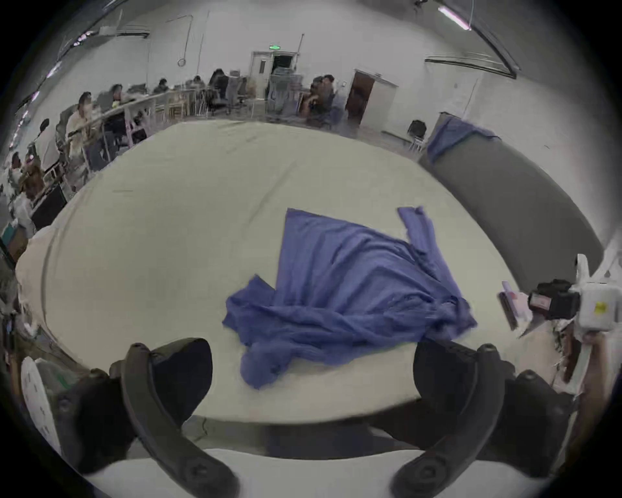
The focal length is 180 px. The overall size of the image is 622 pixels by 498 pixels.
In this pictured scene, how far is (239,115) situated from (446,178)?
446.1cm

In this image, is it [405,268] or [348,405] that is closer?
[348,405]

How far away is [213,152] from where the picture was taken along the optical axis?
60.3 cm

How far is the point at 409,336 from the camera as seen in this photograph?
27.6cm

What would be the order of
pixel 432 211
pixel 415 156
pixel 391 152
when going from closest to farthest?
pixel 432 211 → pixel 391 152 → pixel 415 156

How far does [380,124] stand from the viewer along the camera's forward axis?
230.16 inches

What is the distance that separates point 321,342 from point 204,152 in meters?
0.773

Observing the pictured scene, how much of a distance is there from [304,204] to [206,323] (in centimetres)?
36.1

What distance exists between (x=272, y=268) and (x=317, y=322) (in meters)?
0.125

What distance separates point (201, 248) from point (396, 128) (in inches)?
326.87

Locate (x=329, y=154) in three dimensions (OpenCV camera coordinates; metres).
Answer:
(0.087, -0.452, 0.804)

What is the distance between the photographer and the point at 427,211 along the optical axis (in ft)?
2.136

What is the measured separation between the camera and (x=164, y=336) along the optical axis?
0.198 m

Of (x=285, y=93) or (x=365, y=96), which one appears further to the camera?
(x=365, y=96)

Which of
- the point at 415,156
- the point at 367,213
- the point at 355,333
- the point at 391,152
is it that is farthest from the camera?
the point at 415,156

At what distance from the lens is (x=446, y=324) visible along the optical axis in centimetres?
29.0

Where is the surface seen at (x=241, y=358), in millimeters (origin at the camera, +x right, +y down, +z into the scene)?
(-97, 150, 216)

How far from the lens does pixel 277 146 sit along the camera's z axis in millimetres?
753

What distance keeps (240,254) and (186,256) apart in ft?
0.353

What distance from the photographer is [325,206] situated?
49.0cm

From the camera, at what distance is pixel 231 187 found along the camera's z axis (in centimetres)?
46.2

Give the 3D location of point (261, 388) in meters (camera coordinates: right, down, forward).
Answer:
(-0.066, 0.185, 0.196)

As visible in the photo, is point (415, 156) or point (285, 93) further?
point (415, 156)
